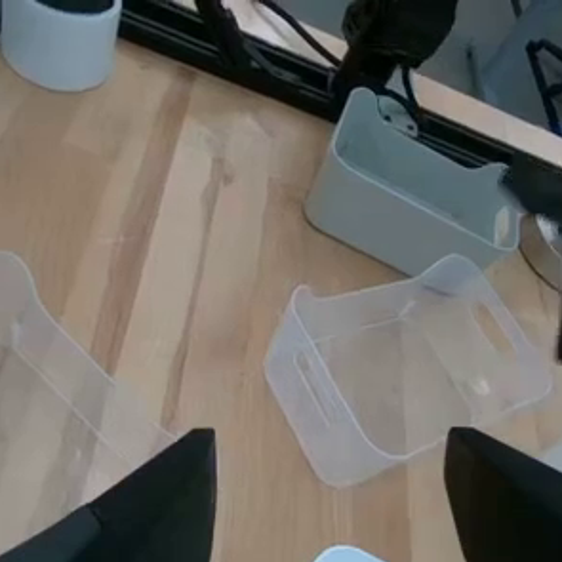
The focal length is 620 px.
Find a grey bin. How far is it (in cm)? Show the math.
Pixel: (402, 202)
Edges: (328, 152), (516, 246)
Span in pixels = √((516 − 328)² + (246 − 152)²) = 210 px
Real span ≈ 19.5 cm
Depth = focal length × real span / span in pixels = 620 × 19.5 / 210 = 57.6 cm
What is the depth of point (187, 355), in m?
0.462
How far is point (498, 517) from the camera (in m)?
0.086
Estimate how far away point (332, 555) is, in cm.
34.2
